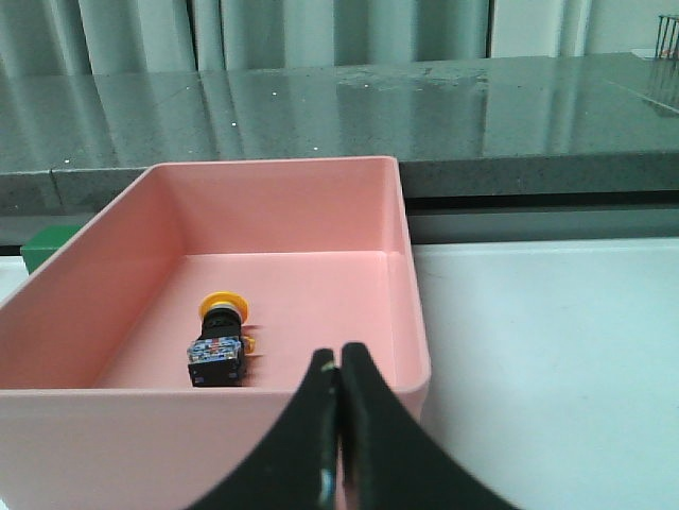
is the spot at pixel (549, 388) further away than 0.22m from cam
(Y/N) Y.
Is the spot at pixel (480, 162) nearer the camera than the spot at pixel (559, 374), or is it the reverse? The spot at pixel (559, 374).
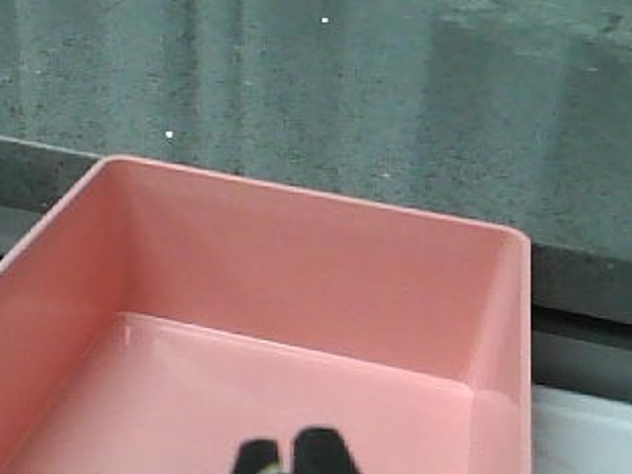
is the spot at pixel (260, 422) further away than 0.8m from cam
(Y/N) N.
